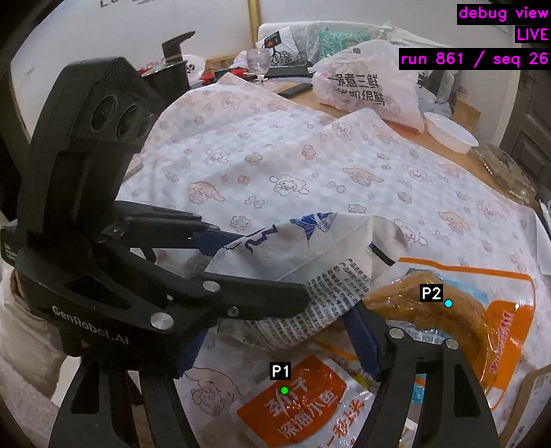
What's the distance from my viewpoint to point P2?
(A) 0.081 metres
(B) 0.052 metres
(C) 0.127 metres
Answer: A
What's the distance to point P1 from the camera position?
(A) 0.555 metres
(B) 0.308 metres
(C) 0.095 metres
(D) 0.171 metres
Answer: C
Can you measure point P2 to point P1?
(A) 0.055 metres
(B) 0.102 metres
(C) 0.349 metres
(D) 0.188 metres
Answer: B
